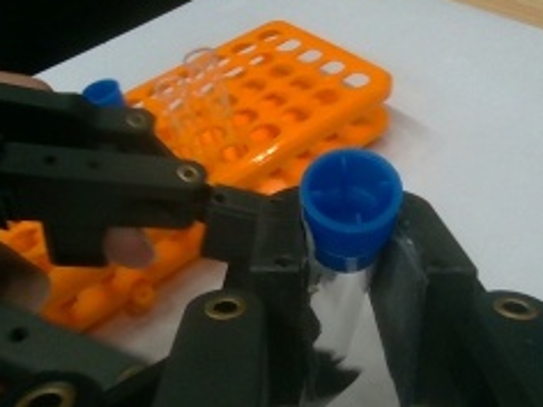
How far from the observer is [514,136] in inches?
12.22

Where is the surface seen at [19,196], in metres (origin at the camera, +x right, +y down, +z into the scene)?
(-0.063, -0.002, 0.127)

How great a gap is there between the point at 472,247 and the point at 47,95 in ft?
0.702

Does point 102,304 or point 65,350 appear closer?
point 65,350

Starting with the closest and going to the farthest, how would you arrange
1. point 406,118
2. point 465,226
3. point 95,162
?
point 95,162, point 465,226, point 406,118

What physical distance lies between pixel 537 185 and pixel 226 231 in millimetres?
223

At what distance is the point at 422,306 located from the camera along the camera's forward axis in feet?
0.242

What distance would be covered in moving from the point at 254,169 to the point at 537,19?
12.99 inches

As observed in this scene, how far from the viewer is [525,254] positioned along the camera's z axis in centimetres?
25.1

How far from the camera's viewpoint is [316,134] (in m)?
0.282

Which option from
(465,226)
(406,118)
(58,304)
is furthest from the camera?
(406,118)

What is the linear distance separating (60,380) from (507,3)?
1.686 feet

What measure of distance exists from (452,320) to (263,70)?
27.4 centimetres

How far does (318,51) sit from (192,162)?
217 millimetres

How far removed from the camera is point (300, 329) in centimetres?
7.7

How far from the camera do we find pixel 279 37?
350mm

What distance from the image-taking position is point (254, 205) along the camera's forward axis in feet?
0.410

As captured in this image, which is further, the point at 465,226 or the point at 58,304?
the point at 465,226

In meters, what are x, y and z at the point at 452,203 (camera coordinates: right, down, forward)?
(0.104, 0.000, 0.283)

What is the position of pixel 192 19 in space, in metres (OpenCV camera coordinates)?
(-0.079, -0.185, 0.505)

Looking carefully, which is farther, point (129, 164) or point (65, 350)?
point (129, 164)

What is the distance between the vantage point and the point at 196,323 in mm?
67

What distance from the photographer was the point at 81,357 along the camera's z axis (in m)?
0.079
